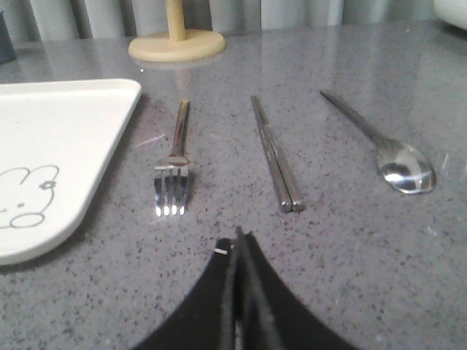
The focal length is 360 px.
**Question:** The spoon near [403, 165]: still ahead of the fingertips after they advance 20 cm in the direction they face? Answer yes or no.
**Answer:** No.

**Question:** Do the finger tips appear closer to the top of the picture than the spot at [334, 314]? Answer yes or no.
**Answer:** Yes.

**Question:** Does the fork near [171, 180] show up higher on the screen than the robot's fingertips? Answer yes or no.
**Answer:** Yes.

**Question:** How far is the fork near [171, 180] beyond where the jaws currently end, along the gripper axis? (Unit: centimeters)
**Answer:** 12.8 cm.

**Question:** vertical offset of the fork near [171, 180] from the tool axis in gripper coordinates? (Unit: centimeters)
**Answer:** Down by 2.4 cm.

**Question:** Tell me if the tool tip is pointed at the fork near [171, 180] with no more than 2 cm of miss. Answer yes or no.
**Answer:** No.

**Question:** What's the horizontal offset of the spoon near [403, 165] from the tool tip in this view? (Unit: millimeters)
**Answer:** Right by 117 mm.

